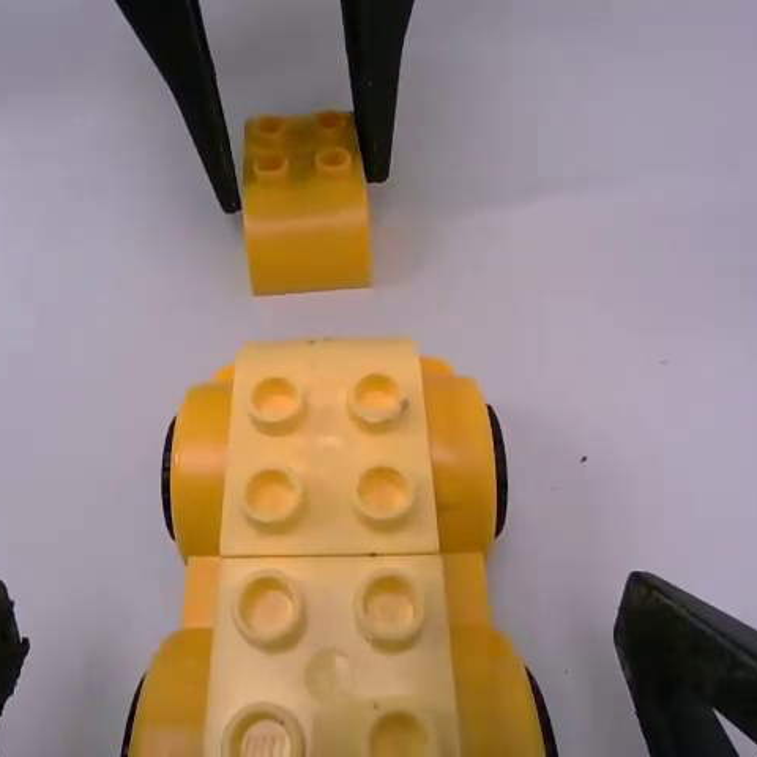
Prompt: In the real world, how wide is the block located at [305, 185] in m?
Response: 0.031 m

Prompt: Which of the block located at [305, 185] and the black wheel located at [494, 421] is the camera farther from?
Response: the block

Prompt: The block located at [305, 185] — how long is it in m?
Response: 0.049 m

